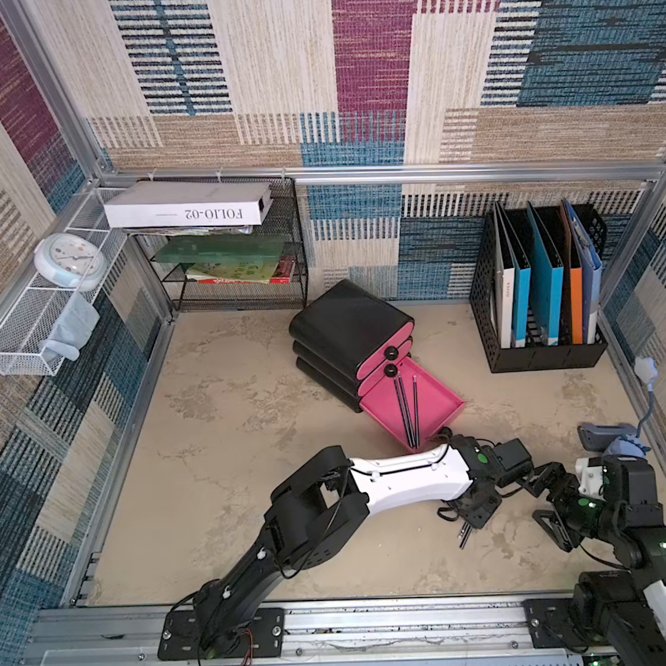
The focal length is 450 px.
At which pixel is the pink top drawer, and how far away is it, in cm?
(391, 345), 92.4 cm
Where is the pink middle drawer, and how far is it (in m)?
(376, 375), 0.949 m
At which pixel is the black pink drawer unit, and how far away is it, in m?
(361, 358), 0.884 m
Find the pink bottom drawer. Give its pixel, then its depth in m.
(438, 402), 1.019 m
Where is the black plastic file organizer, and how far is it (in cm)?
(531, 298), 92.0 cm
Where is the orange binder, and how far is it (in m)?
(572, 290), 0.919 m
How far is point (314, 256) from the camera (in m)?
1.150
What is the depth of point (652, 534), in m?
0.554
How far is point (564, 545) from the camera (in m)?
0.726
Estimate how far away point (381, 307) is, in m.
0.984
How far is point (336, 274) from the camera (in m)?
1.193
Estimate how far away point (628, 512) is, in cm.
59.5
